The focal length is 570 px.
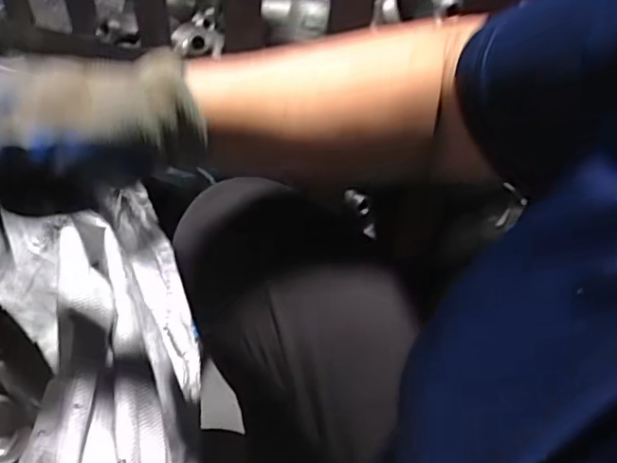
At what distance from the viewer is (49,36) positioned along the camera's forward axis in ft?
2.17

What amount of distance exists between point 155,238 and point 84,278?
1.043 ft

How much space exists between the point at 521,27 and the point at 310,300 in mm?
206

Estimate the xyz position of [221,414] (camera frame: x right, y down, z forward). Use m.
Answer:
(-0.116, 0.237, 0.713)

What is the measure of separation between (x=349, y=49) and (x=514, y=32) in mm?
86

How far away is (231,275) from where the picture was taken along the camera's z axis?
420mm

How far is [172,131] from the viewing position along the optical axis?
286mm

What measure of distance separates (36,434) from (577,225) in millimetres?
358

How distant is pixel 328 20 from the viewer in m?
0.60

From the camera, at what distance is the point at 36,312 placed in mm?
470

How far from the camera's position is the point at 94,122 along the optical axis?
10.40 inches

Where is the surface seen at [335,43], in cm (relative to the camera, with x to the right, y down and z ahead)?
(1.0, -11.0, 36.8)

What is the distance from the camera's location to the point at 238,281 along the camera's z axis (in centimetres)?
41.9

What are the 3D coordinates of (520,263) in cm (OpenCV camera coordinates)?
(9.3, 1.7, 29.4)

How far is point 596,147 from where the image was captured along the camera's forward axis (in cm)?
27.6

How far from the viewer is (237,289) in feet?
1.37
